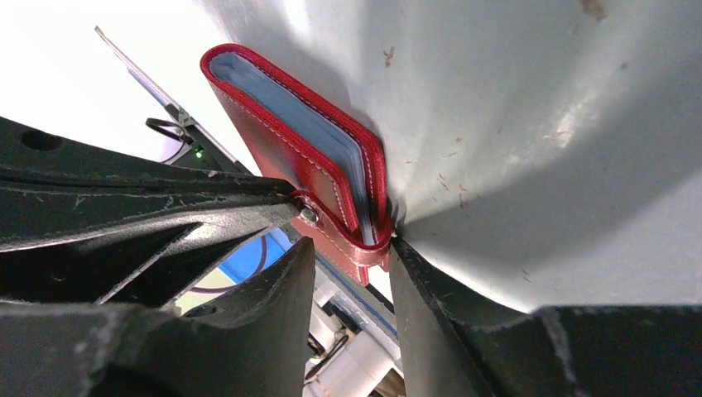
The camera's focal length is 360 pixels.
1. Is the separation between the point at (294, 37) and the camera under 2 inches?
Nope
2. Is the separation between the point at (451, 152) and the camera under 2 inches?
Nope
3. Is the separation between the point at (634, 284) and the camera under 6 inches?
Yep
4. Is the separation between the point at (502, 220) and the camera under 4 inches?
Yep
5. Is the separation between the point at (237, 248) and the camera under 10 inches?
Yep
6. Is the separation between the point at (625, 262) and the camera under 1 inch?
Nope
